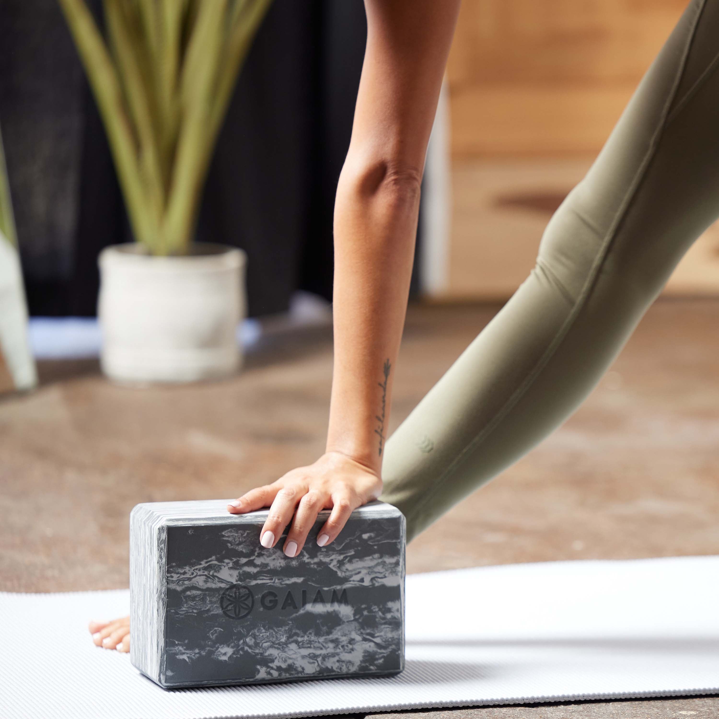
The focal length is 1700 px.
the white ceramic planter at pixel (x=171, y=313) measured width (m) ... 0.273
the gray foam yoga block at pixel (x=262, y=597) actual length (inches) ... 9.5
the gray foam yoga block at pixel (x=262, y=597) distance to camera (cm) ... 149.0
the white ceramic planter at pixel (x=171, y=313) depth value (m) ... 3.219
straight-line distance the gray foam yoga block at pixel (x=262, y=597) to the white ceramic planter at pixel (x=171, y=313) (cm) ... 177.5
